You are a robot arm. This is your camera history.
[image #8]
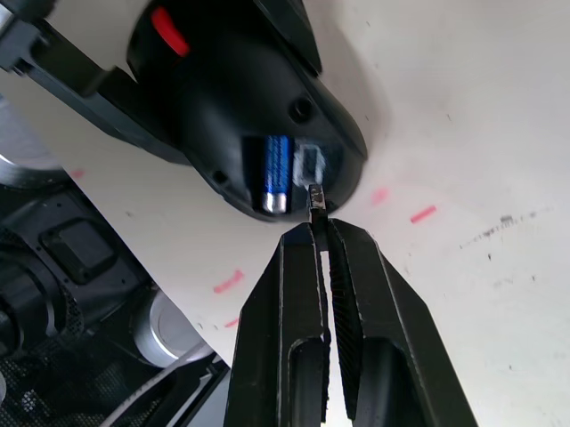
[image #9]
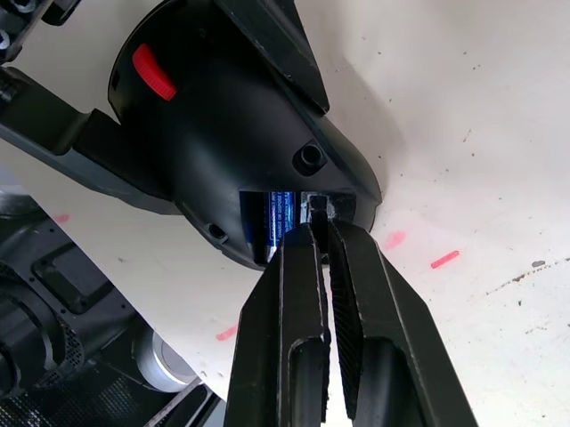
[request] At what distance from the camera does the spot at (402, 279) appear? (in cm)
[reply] 7.0 cm.
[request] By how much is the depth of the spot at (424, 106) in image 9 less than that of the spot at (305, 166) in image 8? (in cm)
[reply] 2.1 cm.
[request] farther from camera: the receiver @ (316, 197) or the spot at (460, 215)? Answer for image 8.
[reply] The spot at (460, 215).
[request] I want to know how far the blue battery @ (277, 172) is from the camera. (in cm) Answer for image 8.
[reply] 14.0 cm.
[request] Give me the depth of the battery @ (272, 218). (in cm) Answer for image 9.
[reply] 12.3 cm.
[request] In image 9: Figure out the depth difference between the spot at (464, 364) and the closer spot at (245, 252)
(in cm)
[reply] 2.4 cm.
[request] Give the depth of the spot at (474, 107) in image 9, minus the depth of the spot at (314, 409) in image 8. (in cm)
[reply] 5.2 cm.
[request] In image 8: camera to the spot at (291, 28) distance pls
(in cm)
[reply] 12.0 cm.
